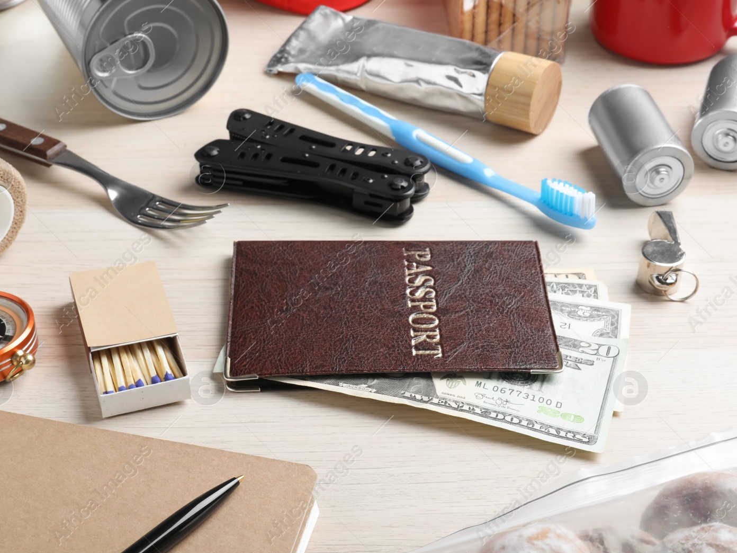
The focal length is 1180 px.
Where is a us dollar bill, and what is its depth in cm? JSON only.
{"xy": [509, 395], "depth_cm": 49.7}
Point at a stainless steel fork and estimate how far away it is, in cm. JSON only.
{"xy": [60, 155], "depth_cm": 60.9}
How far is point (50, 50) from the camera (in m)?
0.71
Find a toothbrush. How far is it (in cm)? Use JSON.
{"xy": [456, 159], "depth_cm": 59.9}
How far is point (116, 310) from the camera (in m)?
0.51
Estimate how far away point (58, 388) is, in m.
0.51
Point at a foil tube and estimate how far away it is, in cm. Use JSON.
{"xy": [389, 60], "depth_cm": 65.0}
